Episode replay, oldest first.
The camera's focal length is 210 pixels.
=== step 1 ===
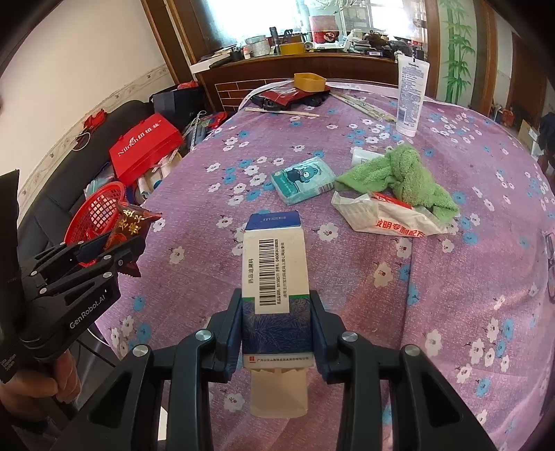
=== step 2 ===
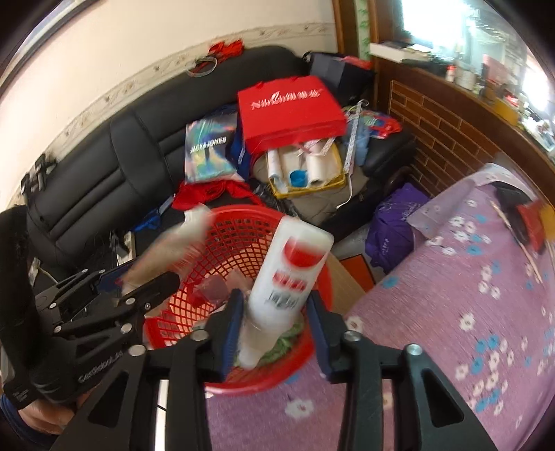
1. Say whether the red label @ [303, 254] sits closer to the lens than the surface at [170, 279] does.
Yep.
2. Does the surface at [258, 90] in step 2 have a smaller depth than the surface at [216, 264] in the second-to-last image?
Nope.
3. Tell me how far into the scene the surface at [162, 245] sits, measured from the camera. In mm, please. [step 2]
About 137 mm.
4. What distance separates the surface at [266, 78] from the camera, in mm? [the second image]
About 778 mm.
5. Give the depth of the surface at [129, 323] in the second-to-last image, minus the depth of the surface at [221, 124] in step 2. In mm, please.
-522 mm.
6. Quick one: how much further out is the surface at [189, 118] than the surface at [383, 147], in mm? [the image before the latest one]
About 763 mm.
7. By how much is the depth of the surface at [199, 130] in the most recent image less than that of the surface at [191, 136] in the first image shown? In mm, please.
215 mm.
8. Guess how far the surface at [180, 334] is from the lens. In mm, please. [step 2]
About 223 mm.
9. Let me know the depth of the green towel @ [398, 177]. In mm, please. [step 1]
About 207 mm.
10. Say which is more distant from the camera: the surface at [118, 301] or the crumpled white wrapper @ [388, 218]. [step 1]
The surface at [118, 301].
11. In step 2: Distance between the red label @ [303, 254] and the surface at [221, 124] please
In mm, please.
About 807 mm.
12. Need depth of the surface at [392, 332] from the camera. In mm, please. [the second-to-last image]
About 157 mm.
